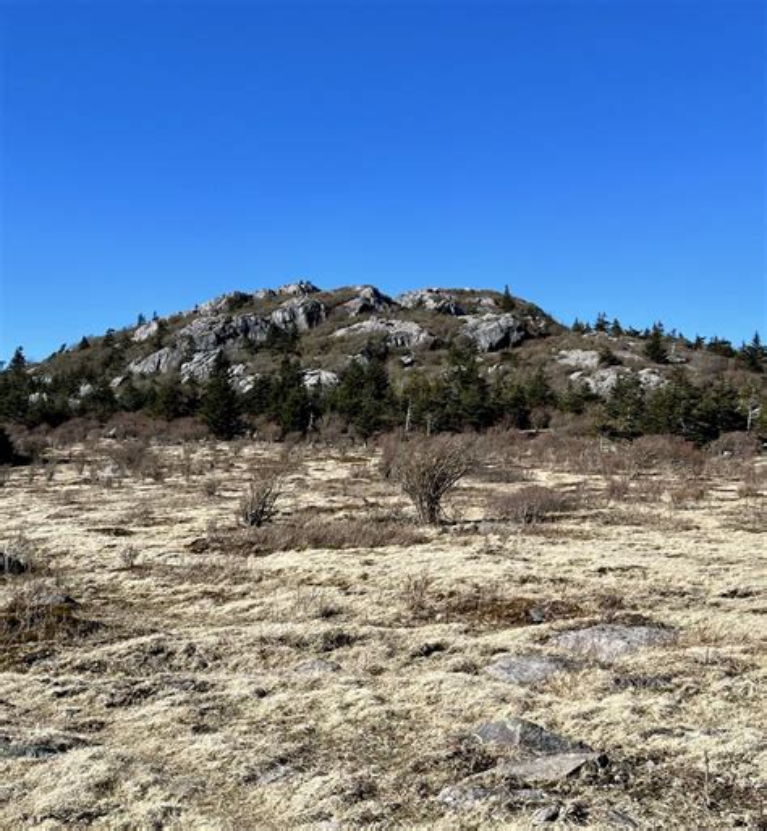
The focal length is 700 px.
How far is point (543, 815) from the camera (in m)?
5.18
